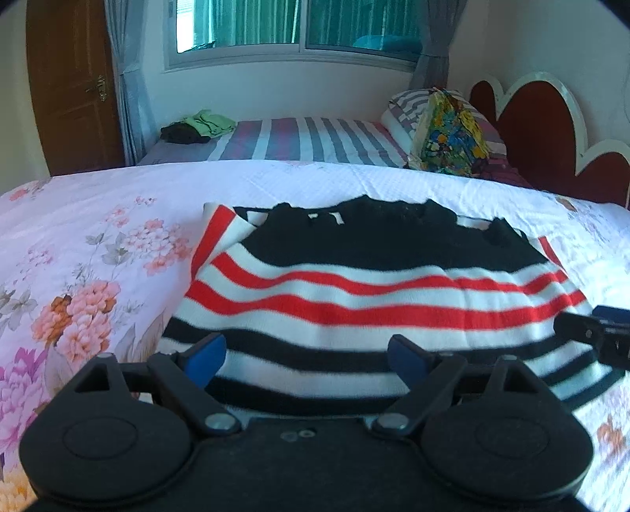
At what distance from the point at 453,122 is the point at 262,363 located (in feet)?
4.43

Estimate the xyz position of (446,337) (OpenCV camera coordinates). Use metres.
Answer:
(0.102, 0.052, 0.197)

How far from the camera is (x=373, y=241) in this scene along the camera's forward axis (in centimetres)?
30.4

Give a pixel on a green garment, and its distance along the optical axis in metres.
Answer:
(209,123), 1.322 metres

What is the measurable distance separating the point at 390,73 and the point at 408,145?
2.191 ft

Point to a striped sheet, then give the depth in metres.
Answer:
[315, 140], 1.327 metres

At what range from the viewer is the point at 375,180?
428 mm

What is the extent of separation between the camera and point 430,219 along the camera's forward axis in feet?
1.12

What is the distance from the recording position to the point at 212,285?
0.22 m

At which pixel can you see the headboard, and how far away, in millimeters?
(543, 129), 961 millimeters

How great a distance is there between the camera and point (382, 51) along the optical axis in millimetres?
1468

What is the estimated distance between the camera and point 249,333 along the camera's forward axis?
18.9 cm

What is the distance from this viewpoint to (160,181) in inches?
16.02

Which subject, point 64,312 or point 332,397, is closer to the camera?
point 332,397

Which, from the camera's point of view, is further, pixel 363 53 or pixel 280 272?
pixel 363 53

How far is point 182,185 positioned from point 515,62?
6.252 ft

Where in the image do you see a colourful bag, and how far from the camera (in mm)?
(453, 136), 1097 mm

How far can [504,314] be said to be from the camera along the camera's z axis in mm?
216

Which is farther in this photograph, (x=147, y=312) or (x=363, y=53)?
(x=363, y=53)

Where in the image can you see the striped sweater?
[373, 299]

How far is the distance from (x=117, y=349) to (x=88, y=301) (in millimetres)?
76

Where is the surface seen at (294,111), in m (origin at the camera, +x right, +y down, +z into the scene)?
(-0.091, -0.960, 1.615)

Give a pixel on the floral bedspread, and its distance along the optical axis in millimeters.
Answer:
[79, 251], 276 millimeters
